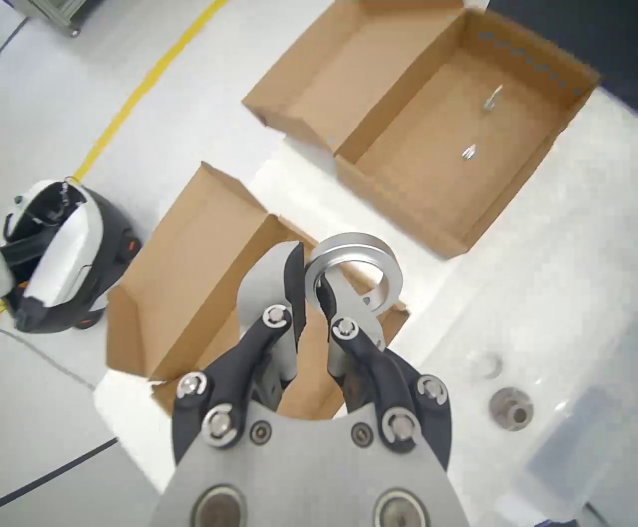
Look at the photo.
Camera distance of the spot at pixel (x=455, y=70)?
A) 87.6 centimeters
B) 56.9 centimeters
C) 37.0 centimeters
C)
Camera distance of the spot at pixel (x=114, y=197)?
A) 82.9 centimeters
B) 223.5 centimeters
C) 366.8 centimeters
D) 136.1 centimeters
D)
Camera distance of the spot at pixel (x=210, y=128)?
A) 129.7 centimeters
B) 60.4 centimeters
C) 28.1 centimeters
A)
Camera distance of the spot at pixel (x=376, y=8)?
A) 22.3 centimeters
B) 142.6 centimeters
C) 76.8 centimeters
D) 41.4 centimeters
D)
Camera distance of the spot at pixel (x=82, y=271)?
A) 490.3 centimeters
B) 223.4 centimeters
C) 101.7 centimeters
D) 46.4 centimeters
C)
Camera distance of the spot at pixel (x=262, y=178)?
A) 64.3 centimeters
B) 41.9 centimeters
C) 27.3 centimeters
B)
